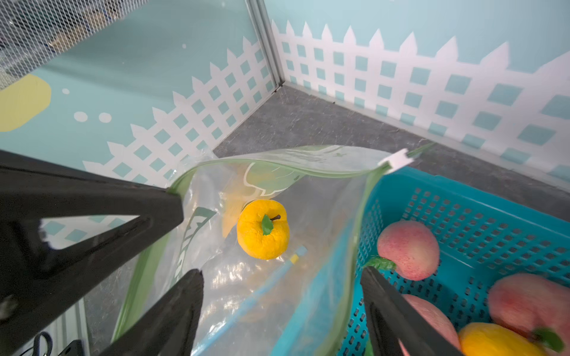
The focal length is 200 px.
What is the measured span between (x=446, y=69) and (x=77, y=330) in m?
0.823

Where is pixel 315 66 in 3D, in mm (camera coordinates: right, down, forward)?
(94, -270, 546)

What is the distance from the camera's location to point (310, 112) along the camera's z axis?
53.2 centimetres

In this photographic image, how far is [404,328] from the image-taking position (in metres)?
0.063

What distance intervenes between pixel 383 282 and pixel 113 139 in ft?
1.894

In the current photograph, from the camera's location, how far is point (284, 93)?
611mm

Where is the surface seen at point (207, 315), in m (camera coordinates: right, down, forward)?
(-0.100, 0.183, 0.274)

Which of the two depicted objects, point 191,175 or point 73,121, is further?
point 73,121

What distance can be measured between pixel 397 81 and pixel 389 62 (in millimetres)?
42

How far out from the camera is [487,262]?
0.260 m

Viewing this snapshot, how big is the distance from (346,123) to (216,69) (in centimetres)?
37.3

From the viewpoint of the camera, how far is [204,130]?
60.1 cm

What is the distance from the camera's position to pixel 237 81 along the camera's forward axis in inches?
23.68

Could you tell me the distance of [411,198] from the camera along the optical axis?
282mm

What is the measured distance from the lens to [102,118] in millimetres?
427

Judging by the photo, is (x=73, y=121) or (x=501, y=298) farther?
(x=73, y=121)

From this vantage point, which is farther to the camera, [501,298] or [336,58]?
[336,58]

